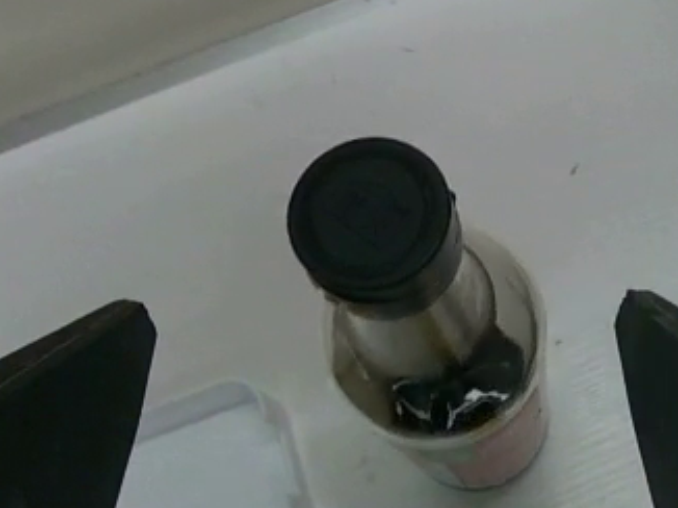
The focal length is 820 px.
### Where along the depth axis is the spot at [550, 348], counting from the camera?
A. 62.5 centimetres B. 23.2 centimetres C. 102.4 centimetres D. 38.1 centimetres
D.

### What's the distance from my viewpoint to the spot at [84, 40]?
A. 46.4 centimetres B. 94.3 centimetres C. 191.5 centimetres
A.

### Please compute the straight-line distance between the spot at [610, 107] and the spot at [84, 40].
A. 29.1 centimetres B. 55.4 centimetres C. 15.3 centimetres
A.

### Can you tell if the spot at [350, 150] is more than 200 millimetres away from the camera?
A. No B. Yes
A.

